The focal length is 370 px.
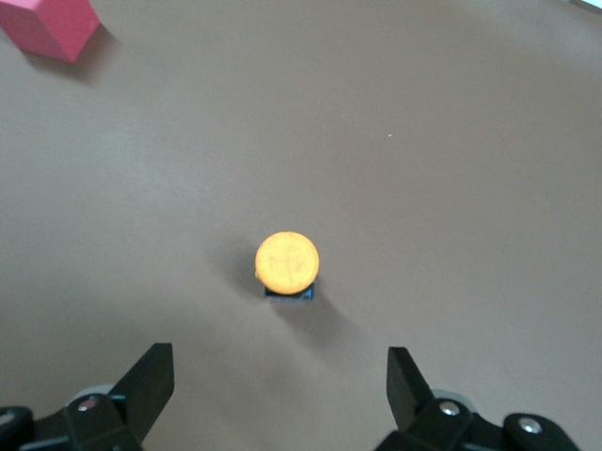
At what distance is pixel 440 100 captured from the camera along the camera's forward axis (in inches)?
13.87

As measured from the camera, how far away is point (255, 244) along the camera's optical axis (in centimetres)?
29.9

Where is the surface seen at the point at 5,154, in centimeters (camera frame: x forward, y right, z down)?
(32.2, -26.6, -6.7)

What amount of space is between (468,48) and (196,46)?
28.1 cm

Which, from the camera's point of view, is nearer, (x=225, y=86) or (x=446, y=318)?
(x=446, y=318)

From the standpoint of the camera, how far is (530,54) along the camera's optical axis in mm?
374

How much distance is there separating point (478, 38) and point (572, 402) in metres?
0.347

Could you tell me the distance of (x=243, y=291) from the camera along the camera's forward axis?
28.6 centimetres

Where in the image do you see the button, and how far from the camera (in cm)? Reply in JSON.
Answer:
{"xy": [287, 262], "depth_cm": 21.4}

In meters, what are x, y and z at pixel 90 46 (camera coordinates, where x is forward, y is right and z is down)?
(0.363, -0.214, -0.184)

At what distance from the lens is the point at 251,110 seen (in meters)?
0.344

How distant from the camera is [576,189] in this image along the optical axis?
0.323 meters

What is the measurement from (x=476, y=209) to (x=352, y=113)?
5.61 inches

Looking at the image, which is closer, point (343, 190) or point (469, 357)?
point (469, 357)

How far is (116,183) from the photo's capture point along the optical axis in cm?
31.5

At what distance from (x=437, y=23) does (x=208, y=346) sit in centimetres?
39.3

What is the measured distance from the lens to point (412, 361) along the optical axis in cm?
13.5

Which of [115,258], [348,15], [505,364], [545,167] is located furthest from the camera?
[348,15]
